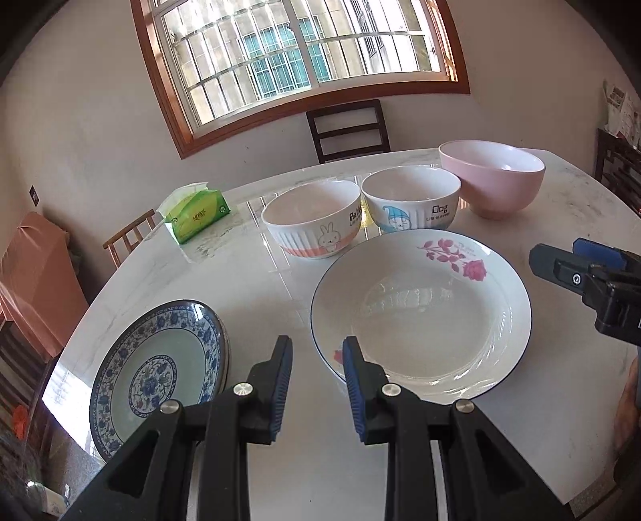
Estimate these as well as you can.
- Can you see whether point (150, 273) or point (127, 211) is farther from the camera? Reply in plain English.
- The farther one is point (127, 211).
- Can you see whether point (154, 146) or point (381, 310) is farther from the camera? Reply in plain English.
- The farther one is point (154, 146).
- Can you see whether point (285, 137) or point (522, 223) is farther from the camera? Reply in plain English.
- The farther one is point (285, 137).
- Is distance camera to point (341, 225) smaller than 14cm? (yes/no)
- No
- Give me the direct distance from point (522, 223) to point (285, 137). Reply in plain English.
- It comes to 106.3cm.
